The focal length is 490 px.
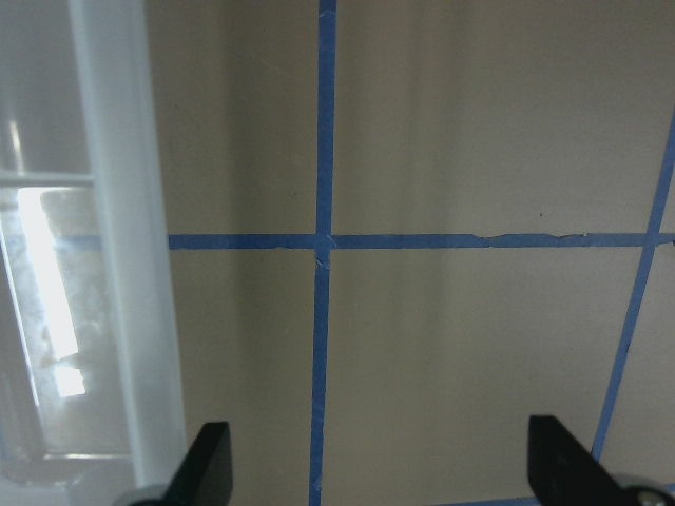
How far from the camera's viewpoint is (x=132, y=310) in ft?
1.053

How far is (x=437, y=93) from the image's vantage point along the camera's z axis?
29.9cm

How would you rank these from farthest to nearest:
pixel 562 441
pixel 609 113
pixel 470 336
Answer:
pixel 470 336, pixel 609 113, pixel 562 441

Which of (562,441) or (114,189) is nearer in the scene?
(562,441)

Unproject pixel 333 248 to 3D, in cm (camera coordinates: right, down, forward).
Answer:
(-0.4, -0.3, 32.5)

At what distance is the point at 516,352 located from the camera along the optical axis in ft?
1.215

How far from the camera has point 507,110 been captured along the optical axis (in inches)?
12.15

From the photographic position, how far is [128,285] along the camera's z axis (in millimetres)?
315

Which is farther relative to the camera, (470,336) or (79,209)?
(470,336)

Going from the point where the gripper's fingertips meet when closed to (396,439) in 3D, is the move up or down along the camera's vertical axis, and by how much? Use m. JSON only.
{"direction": "down", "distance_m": 0.088}

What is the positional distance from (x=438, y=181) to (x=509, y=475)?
264mm

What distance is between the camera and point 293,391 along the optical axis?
357 millimetres

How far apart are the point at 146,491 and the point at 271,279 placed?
19.6 centimetres

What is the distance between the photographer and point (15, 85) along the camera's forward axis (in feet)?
0.882

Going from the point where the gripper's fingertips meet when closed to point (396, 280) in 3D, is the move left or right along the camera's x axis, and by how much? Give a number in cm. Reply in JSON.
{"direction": "right", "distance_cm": 2.7}

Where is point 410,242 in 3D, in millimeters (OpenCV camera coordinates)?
(48, -7, 330)

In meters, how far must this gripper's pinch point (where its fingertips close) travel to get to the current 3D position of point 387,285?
0.183

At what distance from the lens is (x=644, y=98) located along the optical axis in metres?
0.318

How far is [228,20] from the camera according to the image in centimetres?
27.2

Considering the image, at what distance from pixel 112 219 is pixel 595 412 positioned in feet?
1.288

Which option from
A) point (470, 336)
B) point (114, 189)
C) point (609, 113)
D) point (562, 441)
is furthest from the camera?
point (470, 336)

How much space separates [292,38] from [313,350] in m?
0.204

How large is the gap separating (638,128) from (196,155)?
28.6 cm

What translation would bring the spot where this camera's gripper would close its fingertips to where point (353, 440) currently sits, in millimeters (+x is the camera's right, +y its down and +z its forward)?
(-1, 87, 219)

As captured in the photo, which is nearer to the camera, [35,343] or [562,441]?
[562,441]

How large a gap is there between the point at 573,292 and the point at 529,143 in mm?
118

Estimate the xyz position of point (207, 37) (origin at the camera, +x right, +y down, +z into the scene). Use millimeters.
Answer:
(-74, -120, 273)
